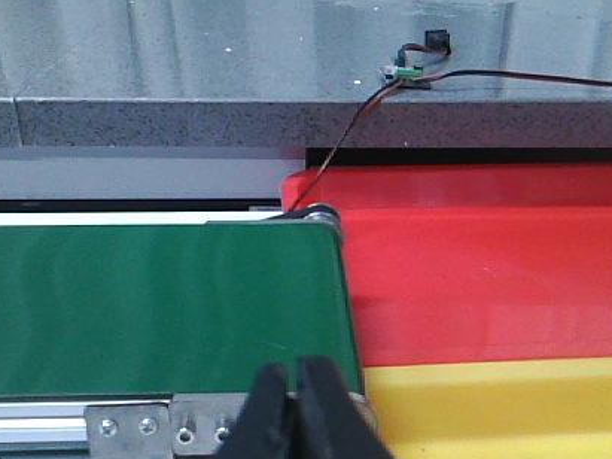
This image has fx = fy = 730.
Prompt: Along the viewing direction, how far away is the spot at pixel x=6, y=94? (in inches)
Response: approx. 22.0 in

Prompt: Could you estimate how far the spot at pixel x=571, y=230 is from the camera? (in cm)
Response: approx. 57.6 cm

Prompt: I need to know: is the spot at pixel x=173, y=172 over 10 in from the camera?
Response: yes

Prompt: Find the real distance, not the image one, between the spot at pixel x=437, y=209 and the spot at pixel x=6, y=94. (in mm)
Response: approx. 348 mm

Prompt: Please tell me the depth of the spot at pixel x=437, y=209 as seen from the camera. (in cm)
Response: approx. 59.4 cm

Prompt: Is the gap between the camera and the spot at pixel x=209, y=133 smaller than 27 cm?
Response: no

